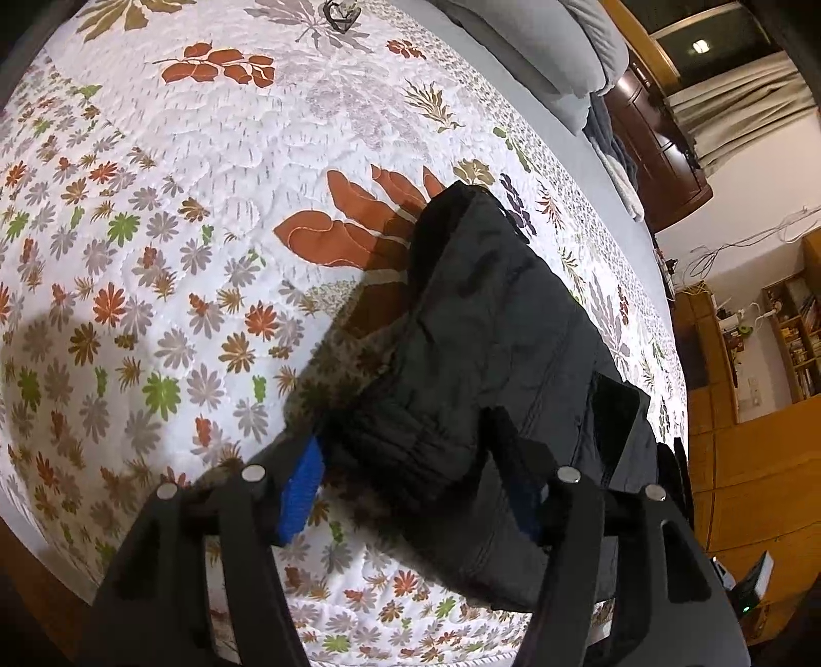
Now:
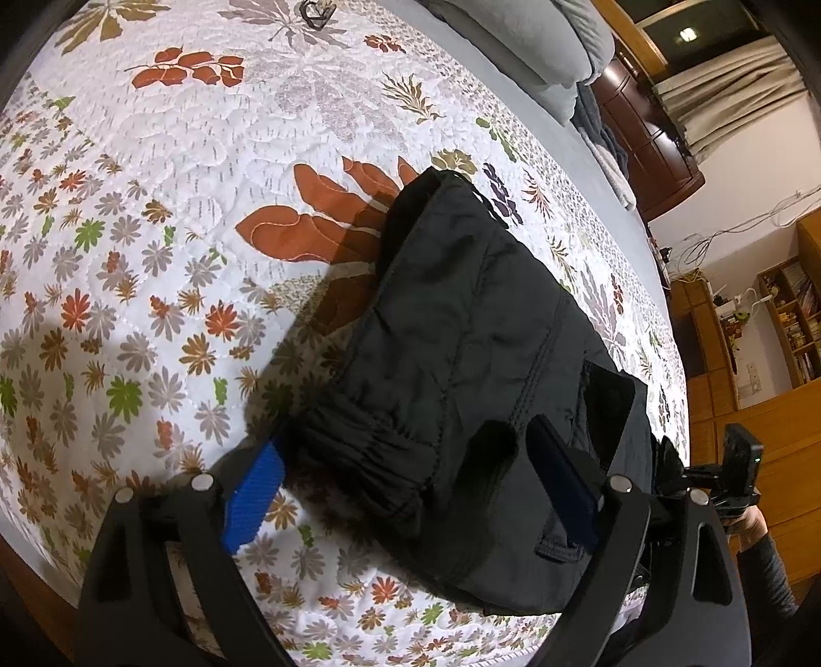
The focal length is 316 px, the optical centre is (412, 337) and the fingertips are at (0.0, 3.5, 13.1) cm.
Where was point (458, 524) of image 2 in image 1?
[482, 518]
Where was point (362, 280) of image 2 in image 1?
[393, 287]
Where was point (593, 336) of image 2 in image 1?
[602, 347]
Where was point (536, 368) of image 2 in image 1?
[548, 376]
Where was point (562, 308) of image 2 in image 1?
[574, 320]
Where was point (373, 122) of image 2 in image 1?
[398, 131]
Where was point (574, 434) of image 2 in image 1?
[582, 440]
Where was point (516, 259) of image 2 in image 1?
[535, 274]
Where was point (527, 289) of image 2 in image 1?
[543, 302]
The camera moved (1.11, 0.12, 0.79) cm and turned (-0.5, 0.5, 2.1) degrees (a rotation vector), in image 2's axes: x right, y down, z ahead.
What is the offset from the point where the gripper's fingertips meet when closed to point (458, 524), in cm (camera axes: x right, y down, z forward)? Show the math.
Match in image 1: (482, 518)
Lens distortion: too large to triangulate
Depth by eye ~ 9.1 cm
Right of the camera ~ 1.5 cm
Down from the camera ~ 6.3 cm
From the fingertips = (right, down, depth) - fingertips = (1.5, 6.3, 9.1) - (0.0, 3.5, 13.1) = (1.5, 2.8, -4.0) cm
Would closing now pinch that exact spot? maybe
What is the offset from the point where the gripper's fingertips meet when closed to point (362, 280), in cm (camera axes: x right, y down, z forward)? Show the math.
Match in image 1: (393, 287)
Lens distortion: small
Corrected for the turn = (393, 287) rotated by (0.5, -0.5, -2.1) degrees = (388, 285)
Parallax in x = 388 - 362 = 26 px
Pixels from centre = 388 - 412 = -24 px
Depth = (focal length * move right - pixels from centre * move ahead) / parallax = (316 * 1.11 - (-24) * 0.79) / 26 = (350.76 - (-18.96)) / 26 = 369.72 / 26 = 14.2 cm
Right of the camera = (x - centre x) * depth / focal length = (362 - 412) * 14.2 / 316 = -2.2 cm
Down from the camera = (y - centre y) * depth / focal length = (280 - 337) * 14.2 / 316 = -2.6 cm
From the fingertips = (right, down, depth) - fingertips = (-2.2, -2.6, 14.2) - (0.0, 3.5, 13.1) = (-2.2, -6.1, 1.1) cm
Would closing now pinch that exact spot? no
